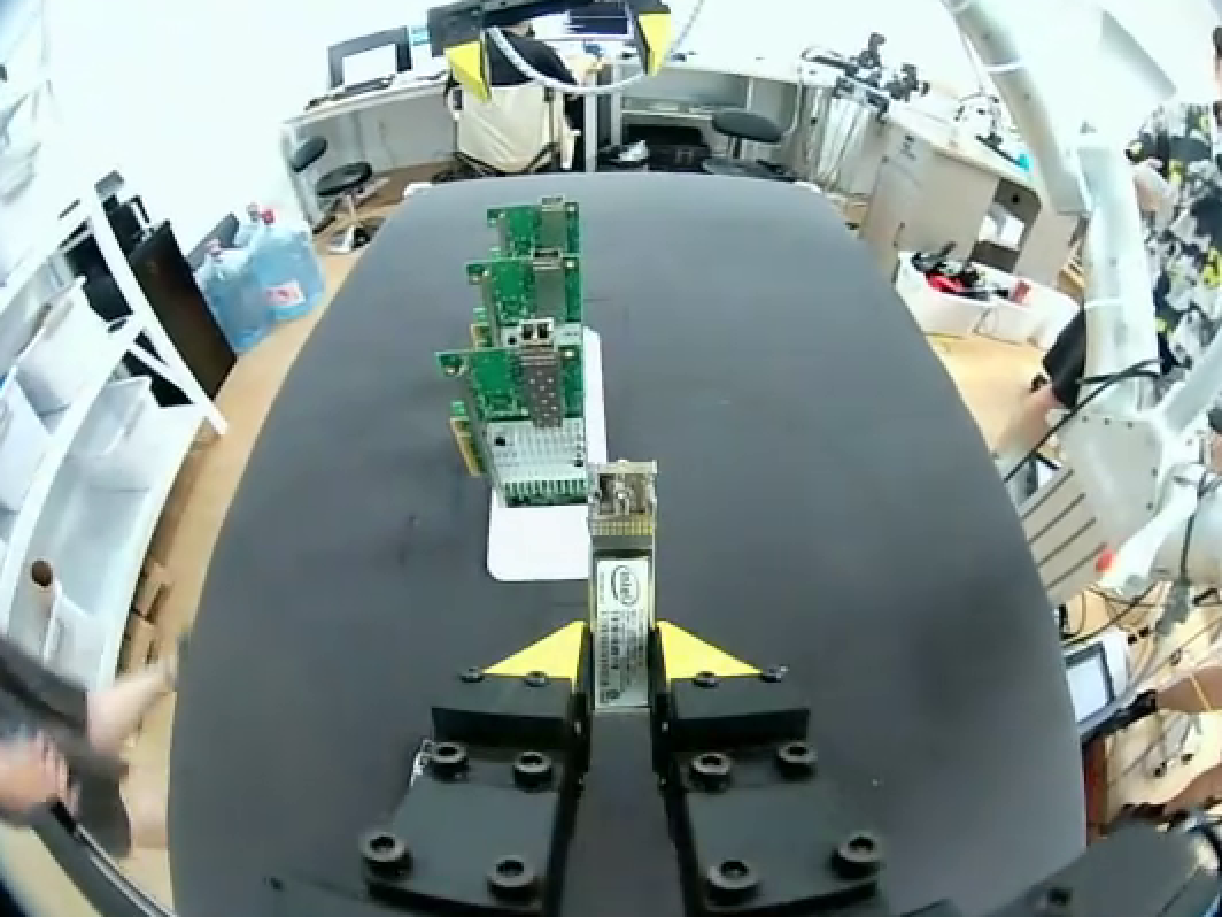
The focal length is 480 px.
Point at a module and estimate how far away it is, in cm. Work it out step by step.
Position in the image: (517, 421)
Endpoints: (439, 354), (582, 350)
Span in pixels = sqrt((582 - 439)^2 + (354 - 350)^2) = 143 px
Real span: about 6.4 cm
Depth = focal length * real span / span in pixels = 480 * 6.4 / 143 = 21.5 cm
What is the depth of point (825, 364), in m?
0.420
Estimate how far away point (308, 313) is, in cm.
169.8
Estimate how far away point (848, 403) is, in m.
0.389
